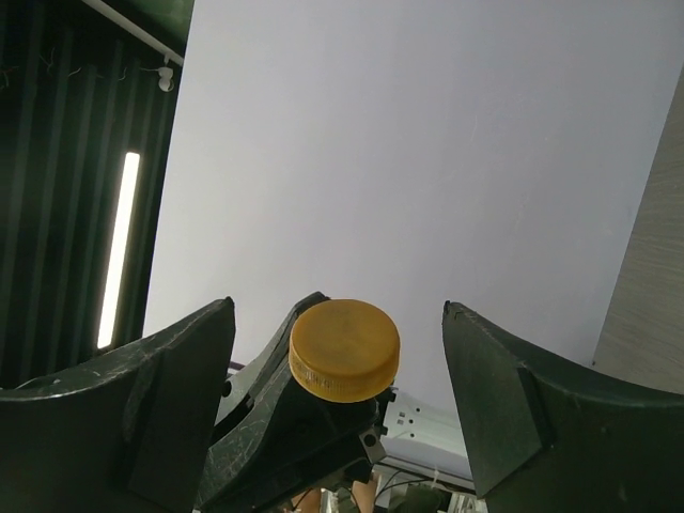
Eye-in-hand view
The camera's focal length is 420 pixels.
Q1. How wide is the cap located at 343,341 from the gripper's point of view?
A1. 36 mm

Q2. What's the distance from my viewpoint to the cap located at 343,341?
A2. 141 mm

